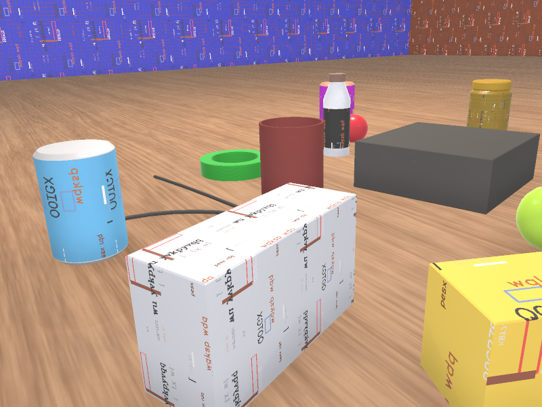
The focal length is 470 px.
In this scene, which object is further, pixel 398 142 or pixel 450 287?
pixel 398 142

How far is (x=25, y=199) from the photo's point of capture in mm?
664

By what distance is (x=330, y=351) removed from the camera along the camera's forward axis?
0.32 meters

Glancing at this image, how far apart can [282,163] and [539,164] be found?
44.0 centimetres

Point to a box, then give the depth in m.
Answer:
[447,164], 0.571 m

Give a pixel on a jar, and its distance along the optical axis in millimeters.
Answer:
[490, 104], 817 millimeters

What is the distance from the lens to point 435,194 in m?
0.59

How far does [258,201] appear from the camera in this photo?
0.34 m

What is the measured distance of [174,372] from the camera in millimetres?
265

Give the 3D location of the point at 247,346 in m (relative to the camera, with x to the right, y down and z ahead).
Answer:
(-0.013, 0.080, 0.266)

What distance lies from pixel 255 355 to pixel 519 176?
504 mm

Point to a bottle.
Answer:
(337, 117)

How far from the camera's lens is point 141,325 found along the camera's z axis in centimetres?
27.1

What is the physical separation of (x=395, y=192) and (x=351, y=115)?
34.3 cm

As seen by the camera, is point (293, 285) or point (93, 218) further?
point (93, 218)

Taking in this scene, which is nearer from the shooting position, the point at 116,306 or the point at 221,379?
the point at 221,379

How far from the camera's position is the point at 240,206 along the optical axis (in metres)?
0.33

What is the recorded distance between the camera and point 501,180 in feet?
1.88

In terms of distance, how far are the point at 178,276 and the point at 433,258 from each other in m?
0.29

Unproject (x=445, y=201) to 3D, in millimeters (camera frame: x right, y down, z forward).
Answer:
(215, -2, 585)
